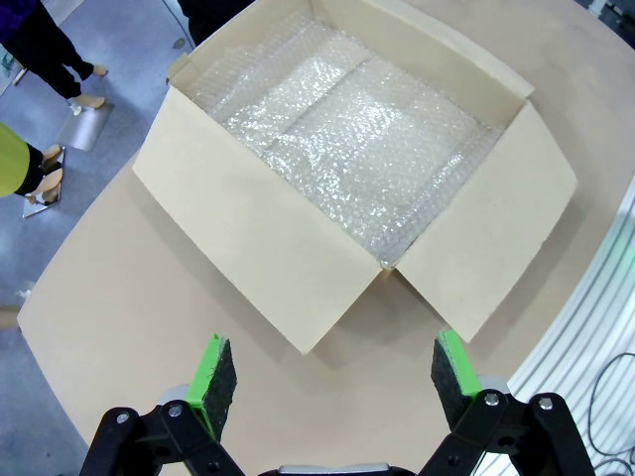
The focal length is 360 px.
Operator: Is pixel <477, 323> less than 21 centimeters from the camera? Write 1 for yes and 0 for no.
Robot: 0
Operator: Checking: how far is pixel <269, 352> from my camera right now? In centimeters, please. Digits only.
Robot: 41.3
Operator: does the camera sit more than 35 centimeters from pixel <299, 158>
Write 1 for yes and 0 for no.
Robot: 1
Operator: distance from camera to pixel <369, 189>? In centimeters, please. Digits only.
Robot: 43.0
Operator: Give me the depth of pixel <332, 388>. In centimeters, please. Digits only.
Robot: 39.5
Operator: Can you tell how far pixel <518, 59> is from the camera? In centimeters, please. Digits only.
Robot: 45.8
